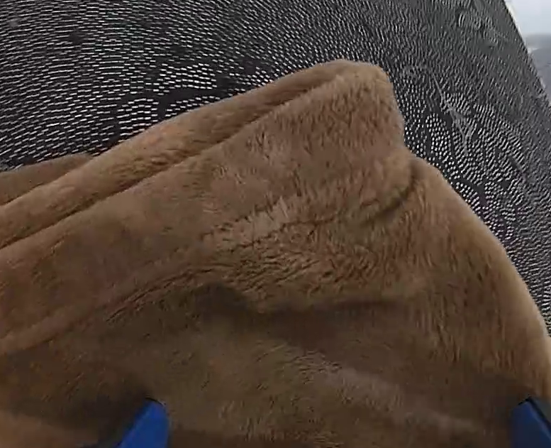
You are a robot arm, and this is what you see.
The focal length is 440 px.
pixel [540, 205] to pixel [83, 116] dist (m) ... 0.292
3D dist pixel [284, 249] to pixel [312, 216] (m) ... 0.011
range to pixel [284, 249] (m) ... 0.108
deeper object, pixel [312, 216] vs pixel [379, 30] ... pixel [379, 30]
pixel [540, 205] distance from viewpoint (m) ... 0.272
